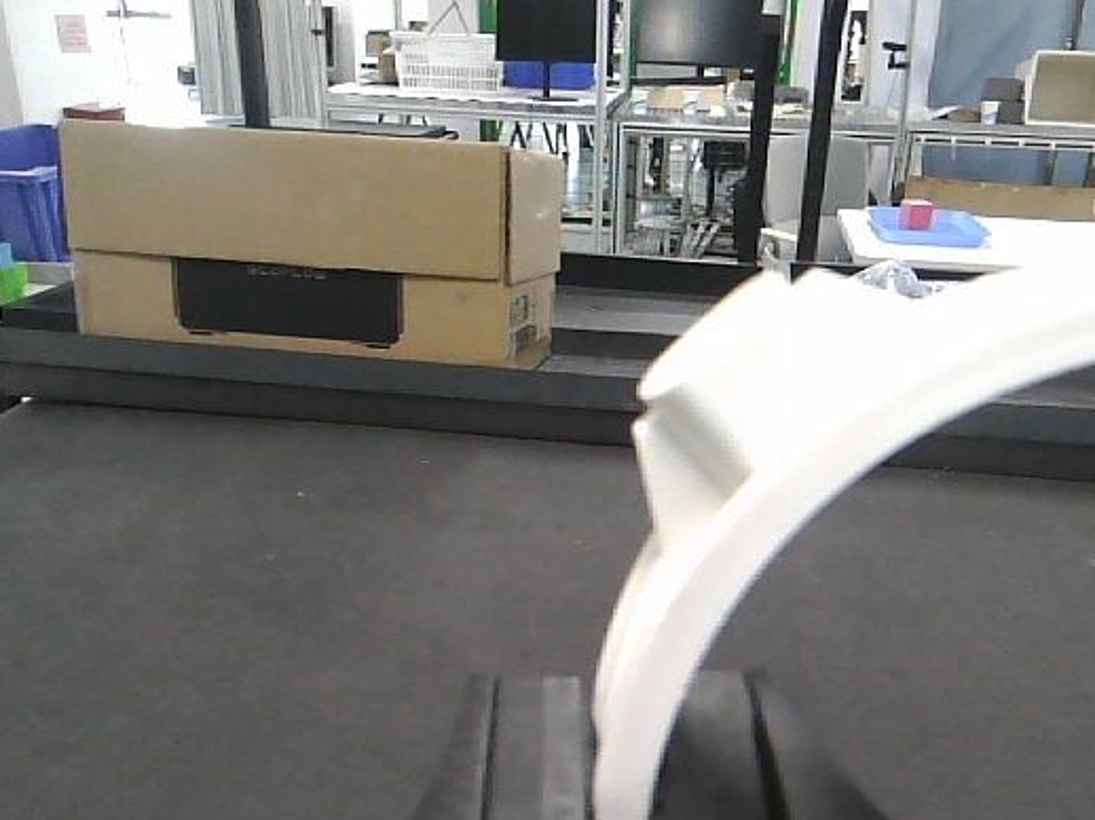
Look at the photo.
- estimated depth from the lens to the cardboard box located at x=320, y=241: 104 cm
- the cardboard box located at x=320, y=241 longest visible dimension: 50 cm
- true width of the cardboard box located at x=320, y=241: 22 cm
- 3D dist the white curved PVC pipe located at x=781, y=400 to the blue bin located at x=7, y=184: 187 cm
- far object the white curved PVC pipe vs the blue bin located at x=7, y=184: the blue bin
